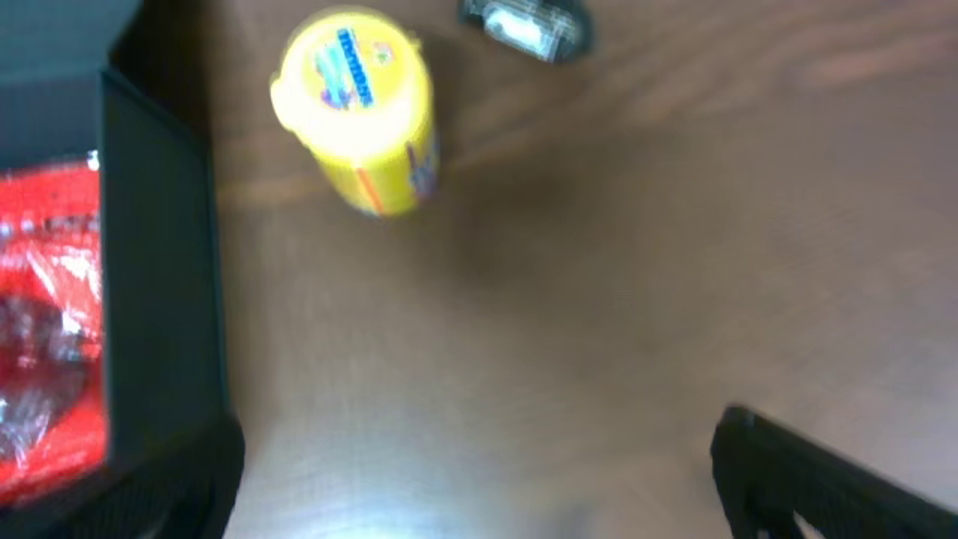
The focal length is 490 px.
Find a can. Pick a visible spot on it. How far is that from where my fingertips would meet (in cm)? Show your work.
Where the fingertips would meet: at (473, 445), depth ≈ 9.5 cm
Can: at (351, 89), depth ≈ 17.3 cm
Ahead = object depth - fingertip depth = 17.3 - 9.5 = 7.8 cm
Right of the fingertips ≈ -4.4 cm
Down from the fingertips ≈ -9.8 cm
Distance = √(ahead² + right² + down²) = √(7.8² + (-4.4)² + (-9.8)²) = 13.3 cm
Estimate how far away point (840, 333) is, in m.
0.25
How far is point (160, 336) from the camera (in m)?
0.20
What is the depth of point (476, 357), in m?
0.25
